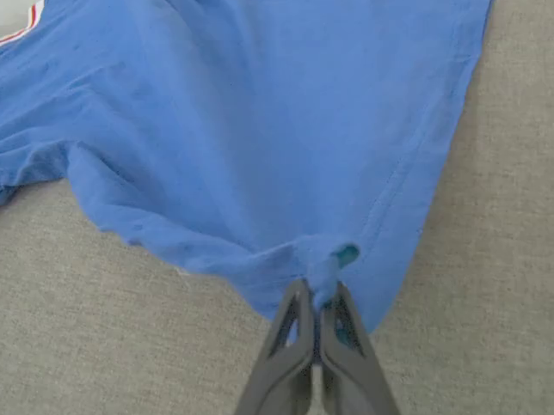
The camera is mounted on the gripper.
is the cloth at (216, 119) nearer to camera compared to the spot at pixel (420, 161)
Reply YES or NO. NO
Depth to the spot at pixel (538, 123), please. Approx. 199 millimetres
How far into the scene is the spot at pixel (446, 33), counting from the camera? Approx. 248 millimetres
Which is the closer of the two, the spot at pixel (206, 202) or the spot at pixel (394, 237)? The spot at pixel (394, 237)
